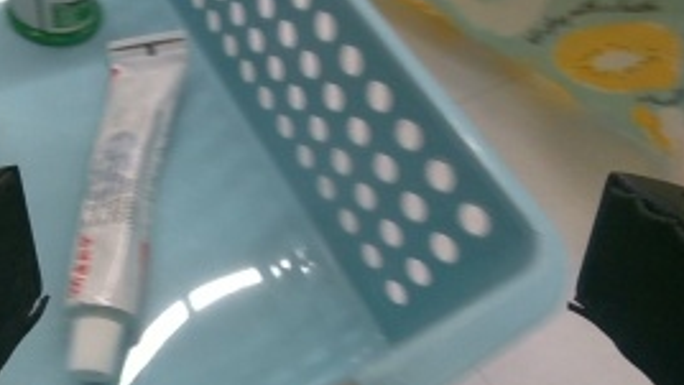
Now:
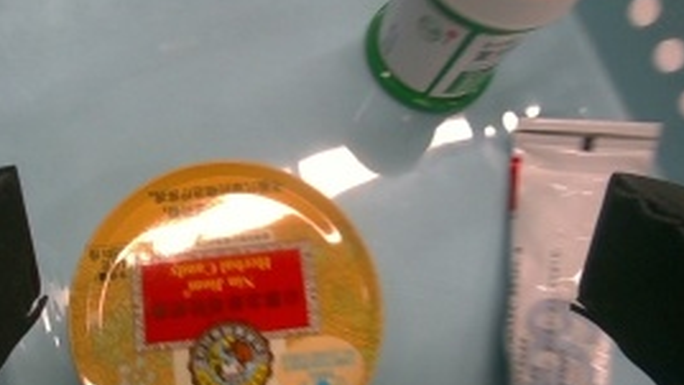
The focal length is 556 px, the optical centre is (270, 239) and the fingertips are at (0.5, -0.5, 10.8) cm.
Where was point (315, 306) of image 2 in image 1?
out of view
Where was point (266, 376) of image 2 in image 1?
out of view
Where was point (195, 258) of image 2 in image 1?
out of view
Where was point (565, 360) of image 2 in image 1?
[116, 161]
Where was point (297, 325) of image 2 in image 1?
out of view
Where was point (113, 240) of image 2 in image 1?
out of view
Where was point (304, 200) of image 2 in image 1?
out of view
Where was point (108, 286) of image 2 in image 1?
out of view
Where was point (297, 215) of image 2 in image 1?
out of view
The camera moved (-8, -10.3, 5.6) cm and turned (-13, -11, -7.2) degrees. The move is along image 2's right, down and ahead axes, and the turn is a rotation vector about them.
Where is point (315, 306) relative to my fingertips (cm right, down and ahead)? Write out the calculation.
Same point in image 1: out of view, so can't triangulate
Depth ≈ 12.4 cm
Right of the camera = (x - centre x) * depth / focal length = (315 - 270) * 12.4 / 556 = 1.0 cm
Down from the camera = (y - centre y) * depth / focal length = (306 - 239) * 12.4 / 556 = 1.5 cm
Offset = (right, down, depth) - fingertips = (1.0, 1.5, 12.4) - (0.5, -0.5, 10.8) = (0.5, 2.0, 1.6) cm
Between the fingers? no
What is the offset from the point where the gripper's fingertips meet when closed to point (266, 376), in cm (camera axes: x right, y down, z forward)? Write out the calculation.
Same point in image 1: out of view, so can't triangulate
Depth ≈ 12.0 cm
Right of the camera = (x - centre x) * depth / focal length = (266 - 270) * 12.0 / 556 = -0.1 cm
Down from the camera = (y - centre y) * depth / focal length = (376 - 239) * 12.0 / 556 = 3.0 cm
Offset = (right, down, depth) - fingertips = (-0.1, 3.0, 12.0) - (0.5, -0.5, 10.8) = (-0.6, 3.5, 1.2) cm
Between the fingers? no
